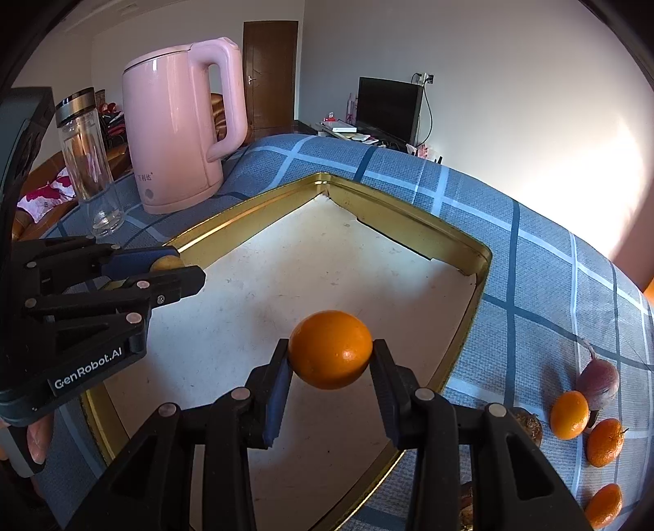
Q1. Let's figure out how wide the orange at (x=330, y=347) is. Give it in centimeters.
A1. 3.5 centimeters.

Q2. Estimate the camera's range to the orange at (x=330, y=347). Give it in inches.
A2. 3.8 inches.

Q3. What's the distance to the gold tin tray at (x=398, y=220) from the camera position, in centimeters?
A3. 23.4 centimeters.

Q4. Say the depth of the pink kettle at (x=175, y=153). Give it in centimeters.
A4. 23.9 centimeters.

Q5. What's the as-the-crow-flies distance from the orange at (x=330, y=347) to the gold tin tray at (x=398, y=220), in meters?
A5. 0.175 meters.

